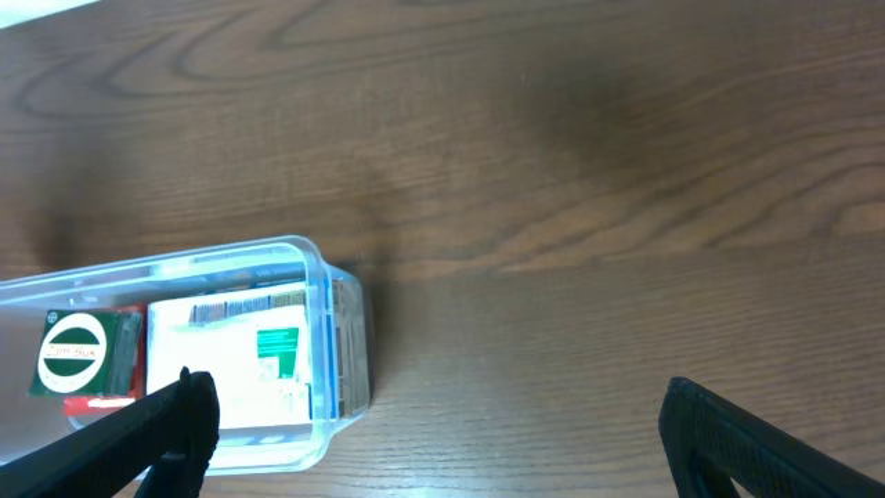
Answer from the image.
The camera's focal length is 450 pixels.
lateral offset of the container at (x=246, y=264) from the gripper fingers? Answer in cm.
Approximately 13.0 centimetres left.
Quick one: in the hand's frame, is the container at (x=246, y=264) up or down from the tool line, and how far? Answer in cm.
Shift 6.4 centimetres down.
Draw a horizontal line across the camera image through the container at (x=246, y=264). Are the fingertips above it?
No.
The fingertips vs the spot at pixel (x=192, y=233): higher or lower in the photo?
The fingertips are lower in the photo.
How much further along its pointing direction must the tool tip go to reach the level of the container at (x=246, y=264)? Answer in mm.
Close to 195 millimetres.
